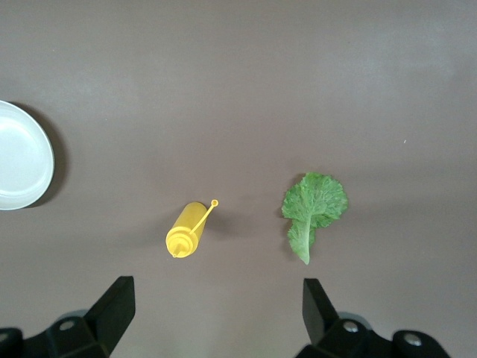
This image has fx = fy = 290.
Which is closer to the gripper's jaws: the yellow squeeze bottle at (x=182, y=238), or the green lettuce leaf at (x=315, y=201)? Reply in plain English. It's the yellow squeeze bottle that's closer.
